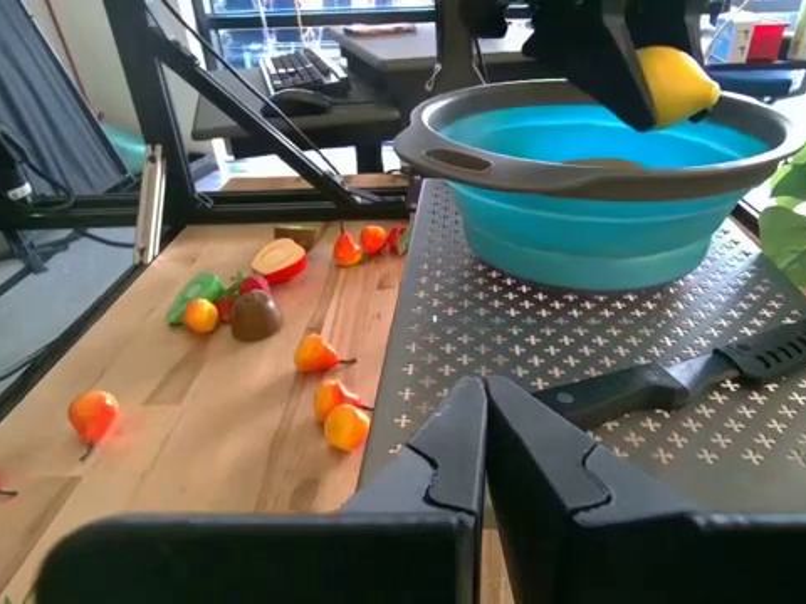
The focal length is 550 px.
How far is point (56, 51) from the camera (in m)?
2.861
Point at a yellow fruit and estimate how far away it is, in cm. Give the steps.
Location: (684, 91)
Edges: (671, 47), (691, 116)
Span in pixels = sqrt((691 - 671)^2 + (116 - 47)^2) = 72 px
Actual span: about 3.9 cm
Distance from the camera = focal length * actual span / span in pixels = 550 * 3.9 / 72 = 29.8 cm
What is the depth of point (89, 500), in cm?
35.0
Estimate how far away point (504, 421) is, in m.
0.085
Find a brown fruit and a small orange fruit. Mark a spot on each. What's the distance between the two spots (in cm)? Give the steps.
Brown fruit: pixel (257, 317), depth: about 49.6 cm
Small orange fruit: pixel (348, 421), depth: about 37.6 cm
Difference in the image plane: about 12.3 cm
Depth difference = 49.6 - 37.6 = 12.0 cm
Distance = sqrt(difference in the image plane^2 + depth difference^2) = sqrt(12.3^2 + 12.0^2) = 17.2 cm
